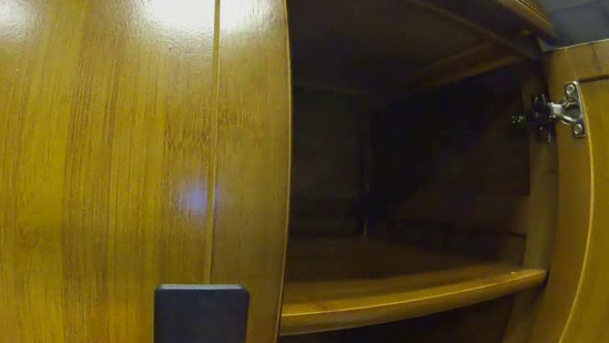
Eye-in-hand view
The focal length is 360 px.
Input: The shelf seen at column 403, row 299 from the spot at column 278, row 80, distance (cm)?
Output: approx. 15.9 cm
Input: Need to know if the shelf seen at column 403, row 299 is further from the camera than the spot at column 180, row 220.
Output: yes
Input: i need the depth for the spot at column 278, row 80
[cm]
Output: approx. 16.2 cm
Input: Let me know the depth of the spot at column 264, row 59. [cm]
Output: approx. 16.0 cm
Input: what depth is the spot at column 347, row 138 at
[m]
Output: approx. 0.601 m
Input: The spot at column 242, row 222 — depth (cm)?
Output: approx. 14.9 cm
